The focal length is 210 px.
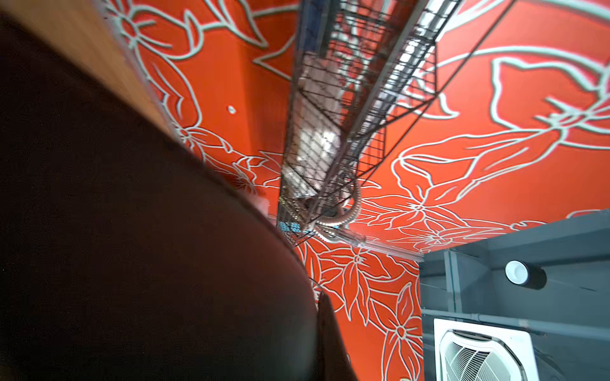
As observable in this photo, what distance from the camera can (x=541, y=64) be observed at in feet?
0.816

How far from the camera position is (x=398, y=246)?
3.018ft

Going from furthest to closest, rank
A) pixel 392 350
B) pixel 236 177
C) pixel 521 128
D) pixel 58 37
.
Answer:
pixel 392 350
pixel 236 177
pixel 521 128
pixel 58 37

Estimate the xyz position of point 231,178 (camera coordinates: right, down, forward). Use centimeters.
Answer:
(-24.2, -2.1, 67.7)

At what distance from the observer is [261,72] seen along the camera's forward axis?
33.6 cm

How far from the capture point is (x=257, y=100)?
387 millimetres

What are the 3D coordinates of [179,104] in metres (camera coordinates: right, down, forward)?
(-0.255, -0.151, 0.426)

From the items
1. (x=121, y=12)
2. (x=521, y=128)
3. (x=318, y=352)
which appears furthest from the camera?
(x=521, y=128)

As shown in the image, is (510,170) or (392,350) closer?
(510,170)

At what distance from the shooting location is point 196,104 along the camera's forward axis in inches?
16.54

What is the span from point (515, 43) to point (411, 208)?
1.415 ft

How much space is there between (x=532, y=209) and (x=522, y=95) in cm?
35.0

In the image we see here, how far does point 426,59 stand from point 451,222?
527 mm

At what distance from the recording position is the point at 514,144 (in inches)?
13.82

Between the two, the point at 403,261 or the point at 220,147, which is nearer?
the point at 220,147

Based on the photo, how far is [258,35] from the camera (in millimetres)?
288

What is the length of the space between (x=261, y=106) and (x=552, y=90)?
41.7cm

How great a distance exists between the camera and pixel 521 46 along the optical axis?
238 millimetres

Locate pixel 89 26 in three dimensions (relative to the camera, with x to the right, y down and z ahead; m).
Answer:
(-0.265, -0.180, 0.258)

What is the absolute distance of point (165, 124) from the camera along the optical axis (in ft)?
1.471

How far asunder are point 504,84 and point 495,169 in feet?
0.636

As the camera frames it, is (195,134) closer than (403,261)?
Yes
